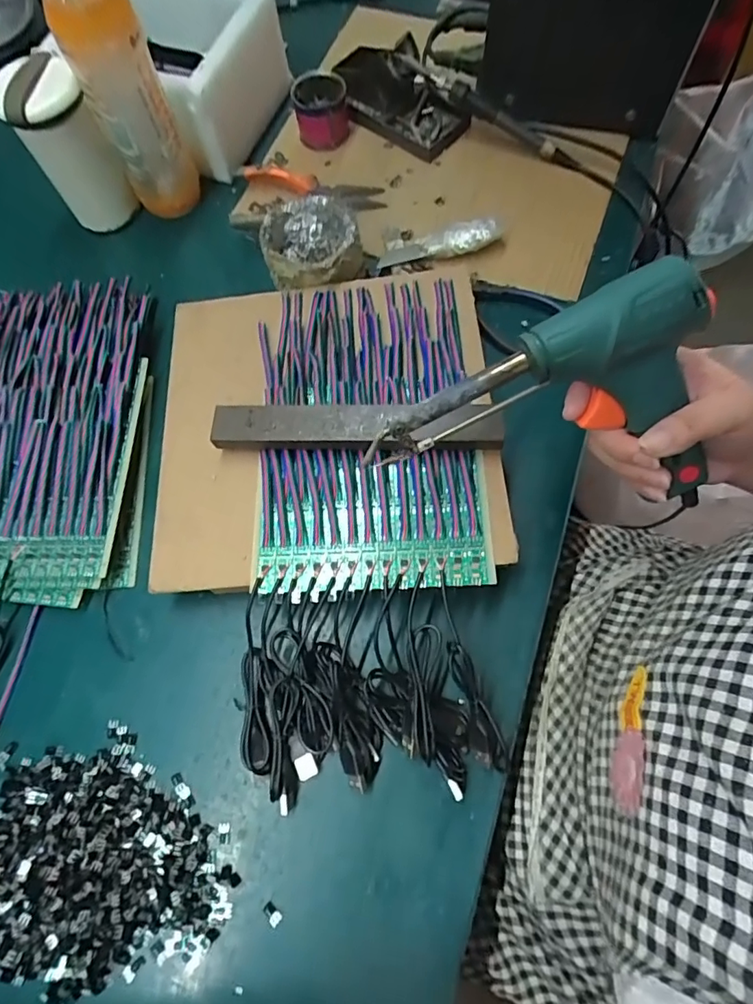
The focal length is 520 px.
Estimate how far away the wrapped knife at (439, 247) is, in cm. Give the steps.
Opposite edges: (377, 262), (504, 232)
Physical size parallel to the image plane: about 12.0 cm
Apparent size = sqrt((504 - 377)^2 + (262 - 232)^2) = 130 px
Distance = focal length * physical size / apparent size = 520 * 12.0 / 130 = 48.0 cm
